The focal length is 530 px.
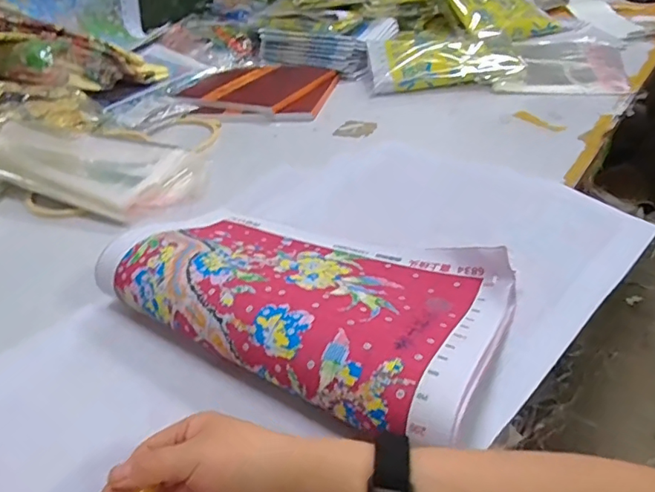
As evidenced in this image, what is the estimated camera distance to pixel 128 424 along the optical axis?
0.483m

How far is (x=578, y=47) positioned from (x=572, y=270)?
812mm

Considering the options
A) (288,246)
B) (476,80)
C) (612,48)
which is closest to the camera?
(288,246)

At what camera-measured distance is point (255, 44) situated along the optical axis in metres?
1.325

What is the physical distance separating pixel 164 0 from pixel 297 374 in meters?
1.308

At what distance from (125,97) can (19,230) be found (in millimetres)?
434

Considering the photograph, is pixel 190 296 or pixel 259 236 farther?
pixel 259 236

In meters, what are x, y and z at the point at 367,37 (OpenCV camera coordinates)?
(0.092, -0.483, 1.220)

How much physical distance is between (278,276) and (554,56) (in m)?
0.978

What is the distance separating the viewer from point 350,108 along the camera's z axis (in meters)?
1.047

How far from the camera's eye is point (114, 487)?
1.108ft

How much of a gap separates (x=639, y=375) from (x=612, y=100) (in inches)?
30.13

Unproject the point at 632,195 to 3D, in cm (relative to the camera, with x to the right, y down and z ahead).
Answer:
(107.7, -17.7, 186.1)

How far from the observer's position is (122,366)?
532mm

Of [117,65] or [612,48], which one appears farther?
[612,48]

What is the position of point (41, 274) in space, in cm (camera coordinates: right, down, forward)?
(-38.3, 3.8, 70.4)

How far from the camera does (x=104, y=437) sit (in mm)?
478

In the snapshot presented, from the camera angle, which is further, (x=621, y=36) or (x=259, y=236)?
(x=621, y=36)

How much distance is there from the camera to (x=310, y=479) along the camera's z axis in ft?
1.082

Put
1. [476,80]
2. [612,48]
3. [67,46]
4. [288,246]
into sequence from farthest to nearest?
[612,48] → [476,80] → [67,46] → [288,246]

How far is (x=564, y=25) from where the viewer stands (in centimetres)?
133.3

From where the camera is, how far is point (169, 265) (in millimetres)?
550

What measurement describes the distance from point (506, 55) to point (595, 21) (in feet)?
1.542
